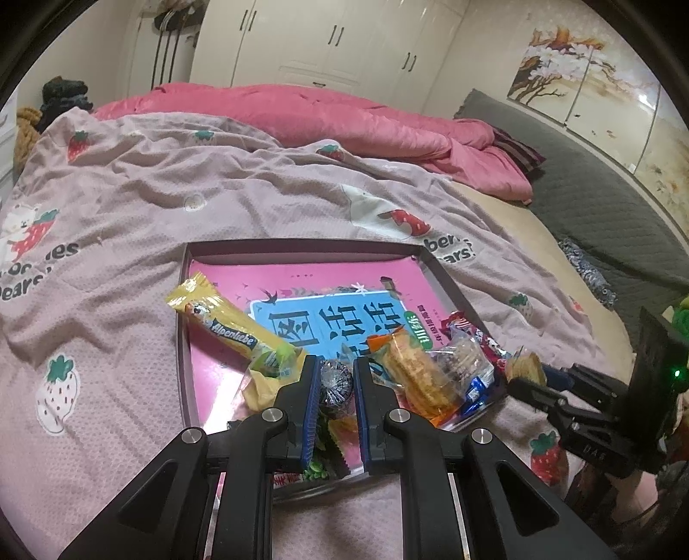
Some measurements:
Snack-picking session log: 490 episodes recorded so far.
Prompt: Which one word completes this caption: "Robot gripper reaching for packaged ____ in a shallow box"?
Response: Snacks

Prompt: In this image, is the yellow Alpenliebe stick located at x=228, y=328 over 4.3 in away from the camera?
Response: Yes

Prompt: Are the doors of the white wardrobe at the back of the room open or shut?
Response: The wardrobe doors are shut.

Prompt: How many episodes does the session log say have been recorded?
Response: The log says 490 episodes have been recorded.

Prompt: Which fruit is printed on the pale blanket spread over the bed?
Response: Strawberries

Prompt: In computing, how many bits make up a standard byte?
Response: Eight bits

